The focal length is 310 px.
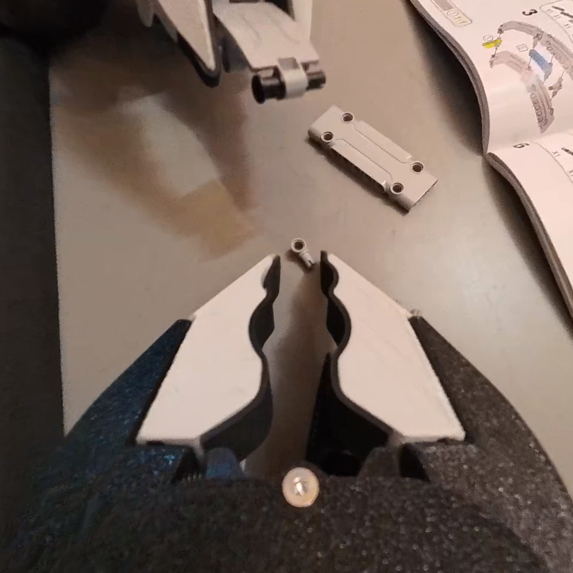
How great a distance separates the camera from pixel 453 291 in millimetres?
147

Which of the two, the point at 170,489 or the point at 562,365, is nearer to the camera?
the point at 170,489

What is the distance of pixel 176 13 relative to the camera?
0.313 ft

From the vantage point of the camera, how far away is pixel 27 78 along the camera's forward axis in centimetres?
19.8

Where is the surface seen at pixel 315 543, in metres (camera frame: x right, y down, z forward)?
(0.004, 0.037, 0.045)

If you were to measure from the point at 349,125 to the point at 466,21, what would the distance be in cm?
8.8

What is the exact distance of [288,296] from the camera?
15.6 cm

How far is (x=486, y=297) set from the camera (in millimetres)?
144

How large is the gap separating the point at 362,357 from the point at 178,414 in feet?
0.148

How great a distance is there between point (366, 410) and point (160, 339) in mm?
58

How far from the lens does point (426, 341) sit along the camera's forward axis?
0.083 meters

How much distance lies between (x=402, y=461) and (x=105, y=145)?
0.219m

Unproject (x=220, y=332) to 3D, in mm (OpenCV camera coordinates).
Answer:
(-18, 13, 90)

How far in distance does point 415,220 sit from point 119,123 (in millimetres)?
183

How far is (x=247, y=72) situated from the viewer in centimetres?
19.6

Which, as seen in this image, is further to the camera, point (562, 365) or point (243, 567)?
point (562, 365)

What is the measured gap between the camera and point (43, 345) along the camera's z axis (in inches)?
6.14

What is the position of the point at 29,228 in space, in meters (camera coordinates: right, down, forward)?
(-0.131, -0.029, 0.169)

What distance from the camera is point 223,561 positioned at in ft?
0.144

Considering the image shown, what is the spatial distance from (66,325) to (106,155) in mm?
100
